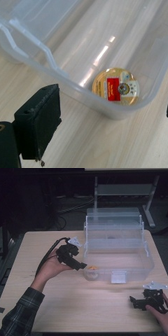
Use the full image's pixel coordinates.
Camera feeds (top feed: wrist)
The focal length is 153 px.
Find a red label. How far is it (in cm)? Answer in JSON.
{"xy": [117, 85], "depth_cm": 22.7}
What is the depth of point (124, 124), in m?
0.232
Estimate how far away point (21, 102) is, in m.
0.249
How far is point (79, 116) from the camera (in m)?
0.238
